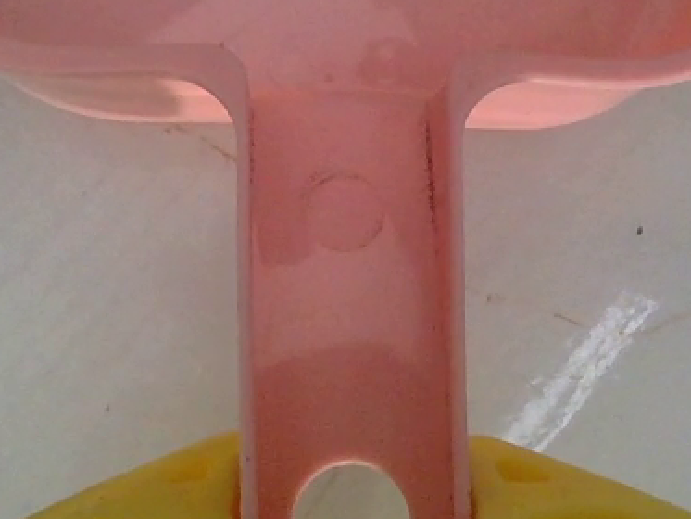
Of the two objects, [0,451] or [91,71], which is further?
[0,451]

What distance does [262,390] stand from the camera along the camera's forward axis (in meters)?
0.084

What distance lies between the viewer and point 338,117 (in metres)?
0.088

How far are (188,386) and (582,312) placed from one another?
66 mm

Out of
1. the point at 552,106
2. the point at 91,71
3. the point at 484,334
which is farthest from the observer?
the point at 484,334

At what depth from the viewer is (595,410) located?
4.90 inches

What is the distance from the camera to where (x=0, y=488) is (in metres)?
0.112

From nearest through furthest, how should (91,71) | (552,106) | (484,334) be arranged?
(91,71) → (552,106) → (484,334)

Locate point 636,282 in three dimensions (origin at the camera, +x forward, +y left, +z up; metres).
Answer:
(0.126, -0.050, -0.004)

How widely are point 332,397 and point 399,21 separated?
0.071 metres

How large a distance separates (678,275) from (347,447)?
0.246 ft

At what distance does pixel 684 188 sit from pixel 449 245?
6.7 cm

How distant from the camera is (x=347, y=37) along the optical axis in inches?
4.89

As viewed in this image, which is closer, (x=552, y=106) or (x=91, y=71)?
(x=91, y=71)

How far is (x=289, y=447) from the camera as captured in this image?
0.083 m

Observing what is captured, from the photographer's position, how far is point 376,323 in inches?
3.34

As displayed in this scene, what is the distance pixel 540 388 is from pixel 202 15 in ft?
0.278

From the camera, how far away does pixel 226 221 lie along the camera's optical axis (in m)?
0.117

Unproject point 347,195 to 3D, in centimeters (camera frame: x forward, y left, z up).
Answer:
(8.6, 0.0, 0.8)

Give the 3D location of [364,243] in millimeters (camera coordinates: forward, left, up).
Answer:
(85, -2, 2)

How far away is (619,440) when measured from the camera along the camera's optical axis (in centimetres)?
12.5

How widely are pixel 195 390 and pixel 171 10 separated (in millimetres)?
63

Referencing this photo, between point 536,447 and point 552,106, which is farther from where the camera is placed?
point 536,447
